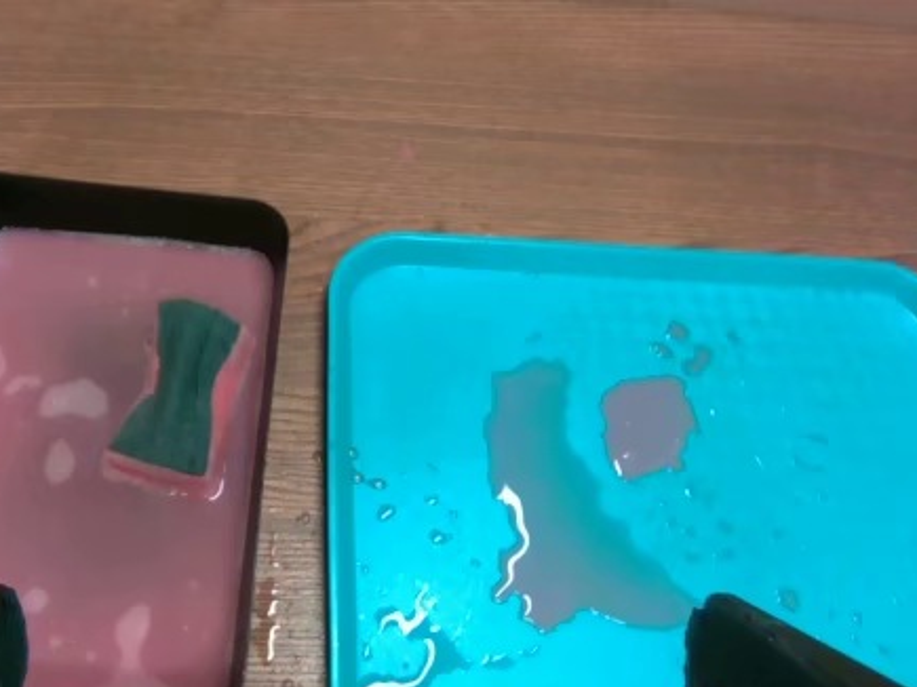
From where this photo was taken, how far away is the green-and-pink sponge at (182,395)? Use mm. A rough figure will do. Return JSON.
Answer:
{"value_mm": 336}
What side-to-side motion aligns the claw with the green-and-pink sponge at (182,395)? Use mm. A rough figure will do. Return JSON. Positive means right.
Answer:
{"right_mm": -86}
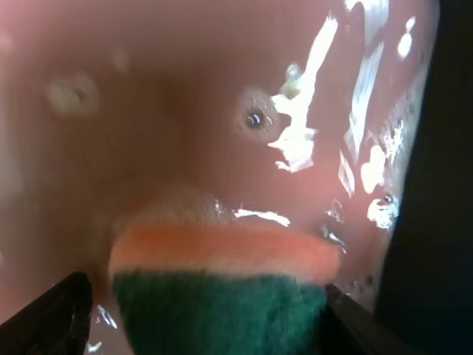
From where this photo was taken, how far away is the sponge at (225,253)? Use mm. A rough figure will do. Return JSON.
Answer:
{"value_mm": 76}
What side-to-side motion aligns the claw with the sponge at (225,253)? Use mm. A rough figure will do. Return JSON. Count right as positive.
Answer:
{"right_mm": 7}
